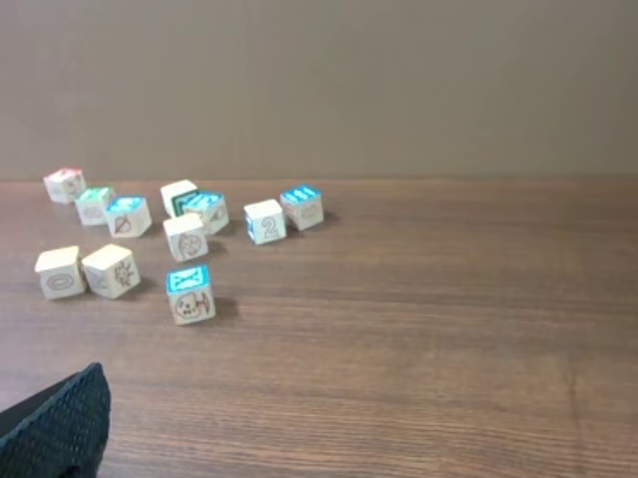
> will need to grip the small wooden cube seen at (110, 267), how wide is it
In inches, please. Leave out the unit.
1.5
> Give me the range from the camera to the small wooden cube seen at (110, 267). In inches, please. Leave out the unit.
17.6
